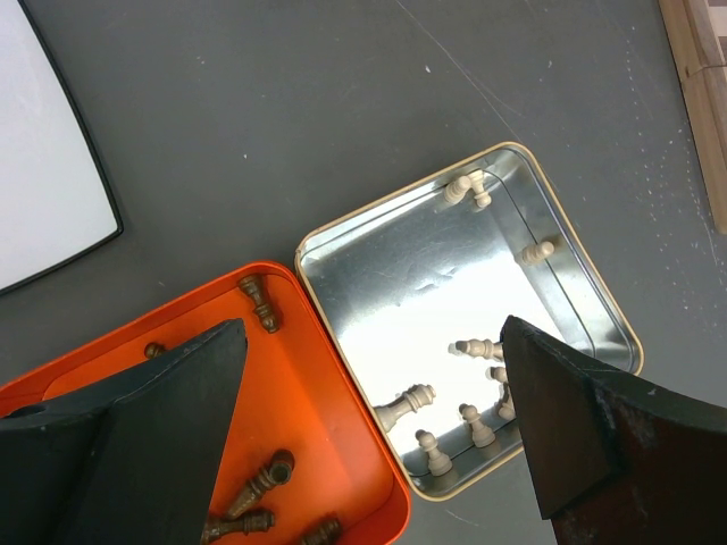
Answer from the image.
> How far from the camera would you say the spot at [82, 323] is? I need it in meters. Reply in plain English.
Measured from the camera, the spot at [82, 323] is 0.299m away.
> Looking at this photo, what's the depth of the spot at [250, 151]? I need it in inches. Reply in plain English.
The spot at [250, 151] is at a depth of 13.3in.
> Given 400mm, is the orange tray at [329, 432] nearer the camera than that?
Yes
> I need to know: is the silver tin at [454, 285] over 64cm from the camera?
No
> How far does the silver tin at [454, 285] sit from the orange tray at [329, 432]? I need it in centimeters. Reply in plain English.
distance from the orange tray at [329, 432] to the silver tin at [454, 285] is roughly 14.1cm
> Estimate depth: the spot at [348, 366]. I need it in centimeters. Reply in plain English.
The camera sees the spot at [348, 366] at a depth of 26.7cm.
